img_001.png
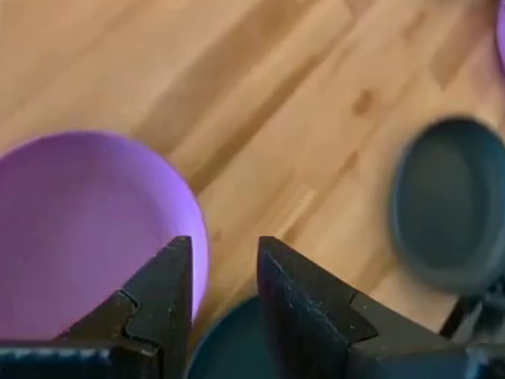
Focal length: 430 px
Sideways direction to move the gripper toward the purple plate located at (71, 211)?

left

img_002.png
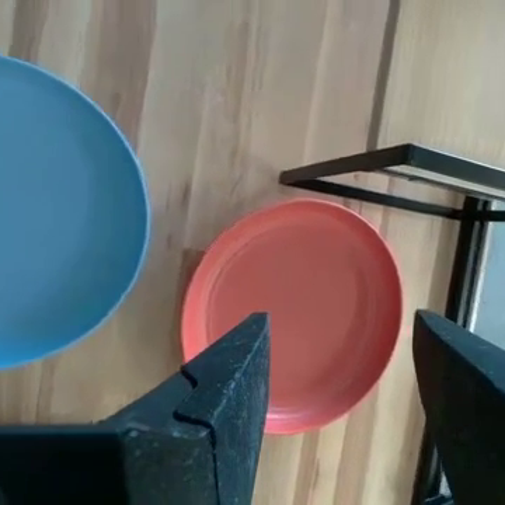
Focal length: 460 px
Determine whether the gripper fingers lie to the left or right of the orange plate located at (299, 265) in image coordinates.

right

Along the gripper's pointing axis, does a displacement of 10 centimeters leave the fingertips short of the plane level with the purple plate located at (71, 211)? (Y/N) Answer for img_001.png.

Y

